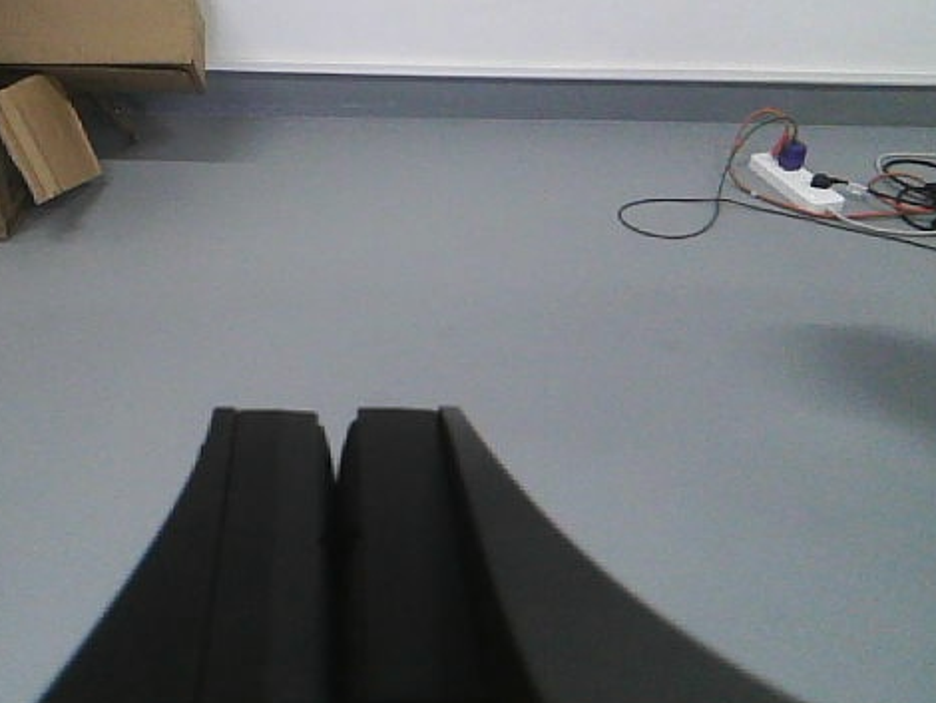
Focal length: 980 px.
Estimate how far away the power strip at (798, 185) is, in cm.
211.7
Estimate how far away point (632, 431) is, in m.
1.433
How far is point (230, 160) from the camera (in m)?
2.132
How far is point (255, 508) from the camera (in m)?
0.105
